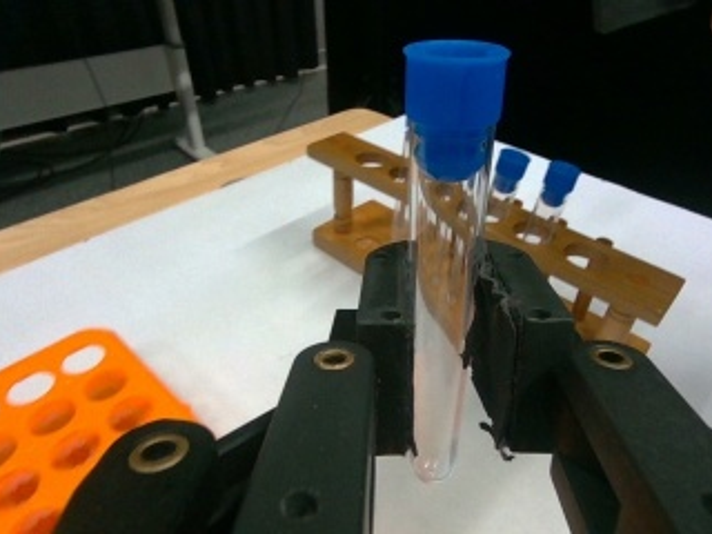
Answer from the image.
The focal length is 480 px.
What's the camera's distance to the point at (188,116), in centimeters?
Roughly 177.8 cm from the viewpoint.

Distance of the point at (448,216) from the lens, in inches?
Maybe 2.8 in.

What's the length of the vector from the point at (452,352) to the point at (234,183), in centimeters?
roughly 41.4 cm

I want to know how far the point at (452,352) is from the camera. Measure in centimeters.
Close to 8.7 cm.

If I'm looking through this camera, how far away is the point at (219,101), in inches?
The camera is 92.2 in from the point at (219,101).

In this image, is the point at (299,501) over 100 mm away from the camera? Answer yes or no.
No

